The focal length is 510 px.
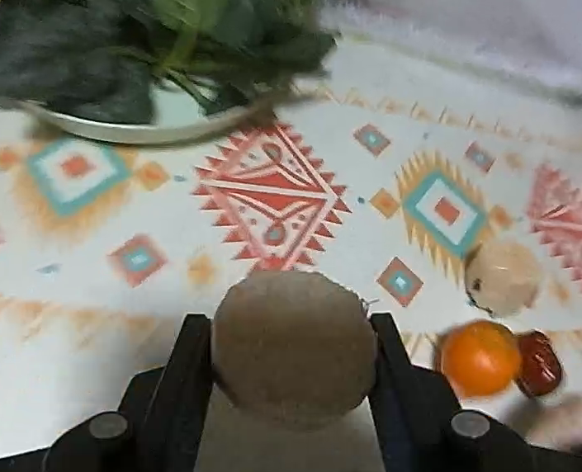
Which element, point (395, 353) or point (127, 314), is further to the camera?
point (127, 314)

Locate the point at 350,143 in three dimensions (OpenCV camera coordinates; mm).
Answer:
(32, -49, 269)

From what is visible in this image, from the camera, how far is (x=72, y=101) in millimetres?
203

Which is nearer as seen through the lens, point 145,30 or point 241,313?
point 241,313

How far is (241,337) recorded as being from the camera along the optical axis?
102 mm

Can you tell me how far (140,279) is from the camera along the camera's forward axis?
195 mm

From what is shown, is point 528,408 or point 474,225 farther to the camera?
point 474,225

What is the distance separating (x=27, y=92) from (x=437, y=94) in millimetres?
250

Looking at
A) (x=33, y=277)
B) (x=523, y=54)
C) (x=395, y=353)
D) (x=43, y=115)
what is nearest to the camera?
(x=395, y=353)

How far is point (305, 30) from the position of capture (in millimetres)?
235

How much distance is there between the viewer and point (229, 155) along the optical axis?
24.3 cm

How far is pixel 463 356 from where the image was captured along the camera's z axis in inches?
7.32

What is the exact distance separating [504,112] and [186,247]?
24.6cm

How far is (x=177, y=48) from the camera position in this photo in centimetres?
22.0

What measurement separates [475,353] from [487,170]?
14.0 cm

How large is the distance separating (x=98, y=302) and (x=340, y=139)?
15.2 cm

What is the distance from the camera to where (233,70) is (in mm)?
226

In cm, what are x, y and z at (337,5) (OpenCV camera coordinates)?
(3.2, -15.9, 32.5)

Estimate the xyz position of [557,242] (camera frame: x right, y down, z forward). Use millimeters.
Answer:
(155, 6, 267)

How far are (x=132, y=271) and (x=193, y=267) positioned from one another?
0.025 m

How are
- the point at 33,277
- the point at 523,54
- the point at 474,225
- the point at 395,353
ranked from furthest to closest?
the point at 523,54 > the point at 474,225 > the point at 33,277 > the point at 395,353

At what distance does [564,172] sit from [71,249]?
0.302 meters

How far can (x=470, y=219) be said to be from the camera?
25.9 centimetres
